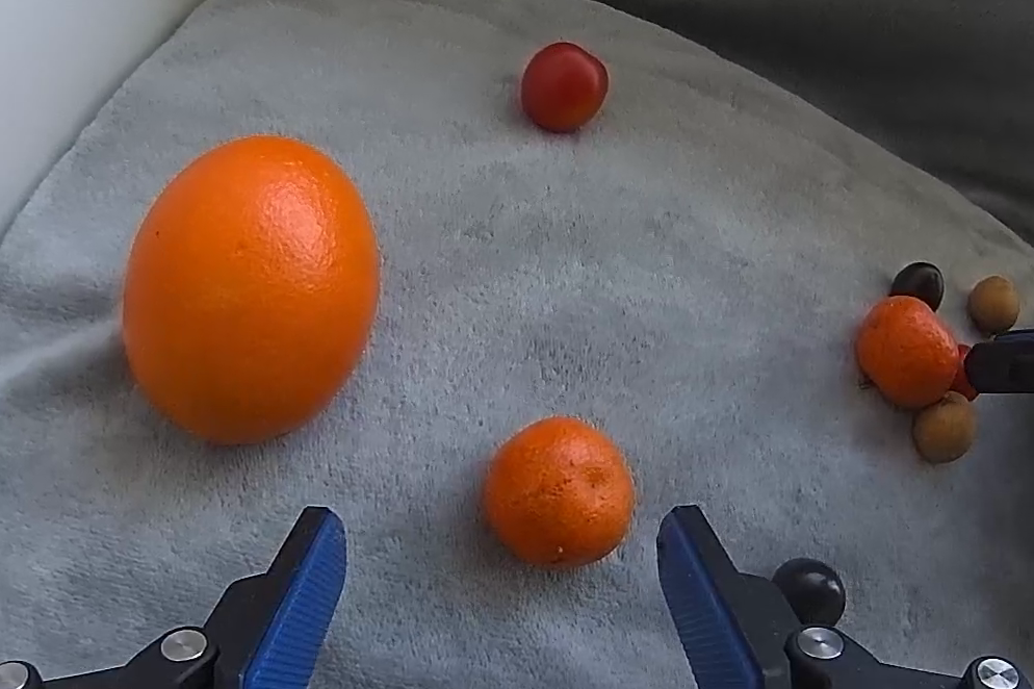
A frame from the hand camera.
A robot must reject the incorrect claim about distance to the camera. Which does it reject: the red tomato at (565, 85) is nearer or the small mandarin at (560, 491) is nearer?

The red tomato is nearer.

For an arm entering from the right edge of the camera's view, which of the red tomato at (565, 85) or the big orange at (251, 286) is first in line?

The red tomato.

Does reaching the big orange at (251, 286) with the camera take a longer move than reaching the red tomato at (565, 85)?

No.

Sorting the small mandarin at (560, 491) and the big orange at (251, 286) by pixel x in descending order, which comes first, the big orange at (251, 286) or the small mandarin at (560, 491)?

The small mandarin.

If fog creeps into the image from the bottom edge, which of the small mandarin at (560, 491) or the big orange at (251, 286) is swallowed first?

The small mandarin.

